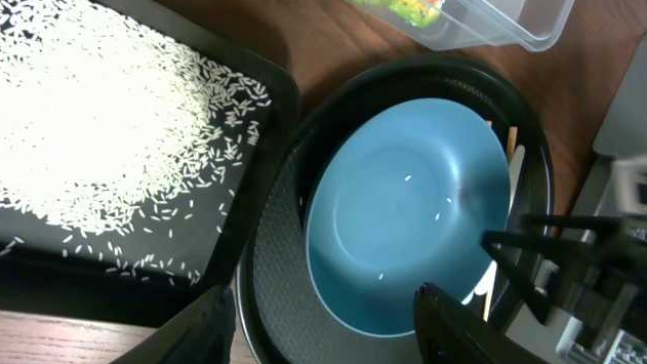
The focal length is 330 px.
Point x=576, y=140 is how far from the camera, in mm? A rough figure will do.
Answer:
Roughly 404 millimetres.
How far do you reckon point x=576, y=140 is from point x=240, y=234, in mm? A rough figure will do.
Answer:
Roughly 414 millimetres.
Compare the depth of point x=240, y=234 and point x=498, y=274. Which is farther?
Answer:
Point x=498, y=274.
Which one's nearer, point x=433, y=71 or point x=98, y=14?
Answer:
Point x=98, y=14.
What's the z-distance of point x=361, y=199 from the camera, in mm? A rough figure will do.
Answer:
Roughly 295 millimetres.
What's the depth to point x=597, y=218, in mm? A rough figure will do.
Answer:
Roughly 271 millimetres.
